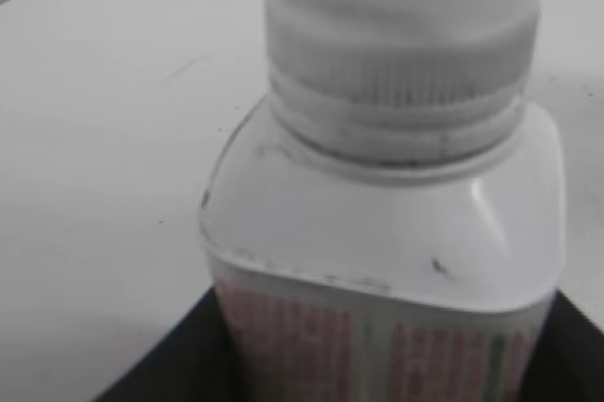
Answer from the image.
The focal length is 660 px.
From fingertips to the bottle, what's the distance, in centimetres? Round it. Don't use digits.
Three centimetres.
